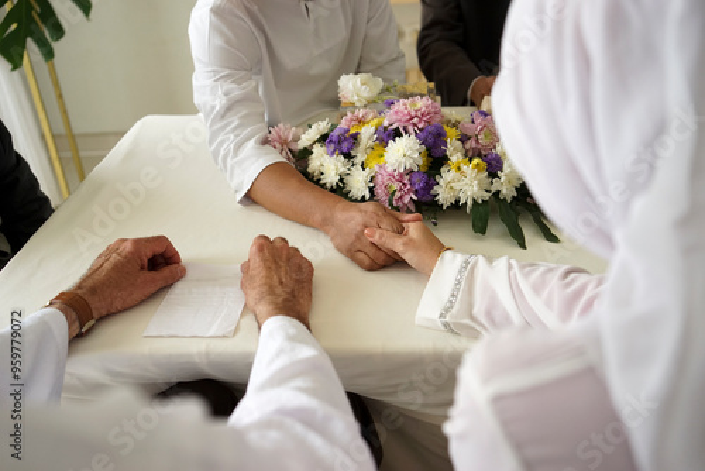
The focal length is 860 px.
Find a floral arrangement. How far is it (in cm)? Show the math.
Position in the image: (412, 160)
Edge pixels: (271, 129), (553, 233)
Size in the image = √((553 − 271)² + (233 − 129)²) = 301 px
Actual size ≈ 47.2 cm
Depth = focal length × actual size / size in the image = 860 × 47.2 / 301 = 134.9 cm
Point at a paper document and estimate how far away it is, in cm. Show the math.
Position in the image: (200, 303)
Edge pixels: (144, 336), (240, 277)
Size in the image = √((240 − 144)² + (336 − 277)²) = 113 px
Actual size ≈ 15.8 cm
Depth = focal length × actual size / size in the image = 860 × 15.8 / 113 = 120.2 cm
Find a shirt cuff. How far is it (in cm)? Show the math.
Position in the image: (447, 296)
Edge pixels: (443, 329), (453, 250)
Size in the image = √((453 − 443)² + (329 − 250)²) = 80 px
Actual size ≈ 10.7 cm
Depth = focal length × actual size / size in the image = 860 × 10.7 / 80 = 115.0 cm
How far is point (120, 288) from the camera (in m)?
1.192
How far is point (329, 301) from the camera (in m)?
1.205
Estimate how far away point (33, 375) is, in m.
1.075
